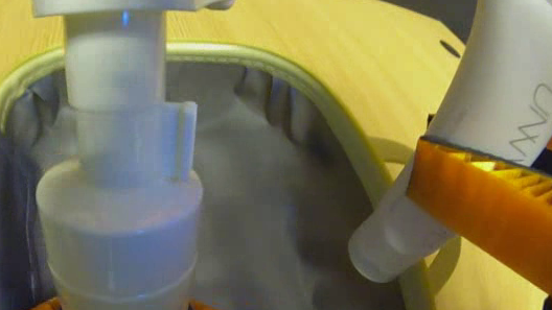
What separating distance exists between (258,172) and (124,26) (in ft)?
0.584

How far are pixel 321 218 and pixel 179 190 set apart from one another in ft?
0.518

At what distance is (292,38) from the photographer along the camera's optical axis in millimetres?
413

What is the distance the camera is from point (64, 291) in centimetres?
7.8

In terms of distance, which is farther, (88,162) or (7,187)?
(7,187)

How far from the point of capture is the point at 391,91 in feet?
1.373

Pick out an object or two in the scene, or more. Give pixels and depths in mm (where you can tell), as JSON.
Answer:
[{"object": "wooden table", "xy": [296, 22], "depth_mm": 442}, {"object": "small suitcase", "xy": [380, 174], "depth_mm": 204}, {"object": "white pump bottle", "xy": [118, 205], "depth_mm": 75}, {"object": "white tube", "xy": [495, 100]}]

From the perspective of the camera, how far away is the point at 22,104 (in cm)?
16.1

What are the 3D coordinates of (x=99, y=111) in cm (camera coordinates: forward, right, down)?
(6.9, -4.0, -1.2)

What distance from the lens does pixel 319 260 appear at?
0.212m

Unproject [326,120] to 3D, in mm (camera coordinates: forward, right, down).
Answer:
(232, 37, -26)

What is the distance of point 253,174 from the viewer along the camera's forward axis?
9.11 inches

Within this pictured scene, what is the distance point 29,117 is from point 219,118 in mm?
134

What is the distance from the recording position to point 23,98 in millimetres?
161

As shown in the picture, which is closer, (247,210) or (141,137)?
(141,137)

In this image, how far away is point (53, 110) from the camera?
7.42 inches

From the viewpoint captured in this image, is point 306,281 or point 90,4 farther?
point 306,281

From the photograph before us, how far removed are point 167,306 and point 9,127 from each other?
15.2 cm
